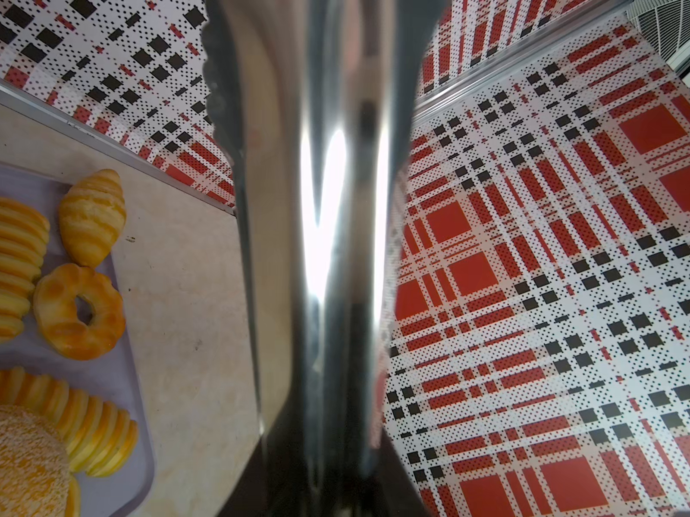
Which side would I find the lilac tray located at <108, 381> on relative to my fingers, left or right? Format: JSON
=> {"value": "left"}
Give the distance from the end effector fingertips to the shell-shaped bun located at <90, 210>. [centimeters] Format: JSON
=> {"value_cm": 39.9}
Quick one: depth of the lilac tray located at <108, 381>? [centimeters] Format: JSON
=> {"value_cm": 34.6}
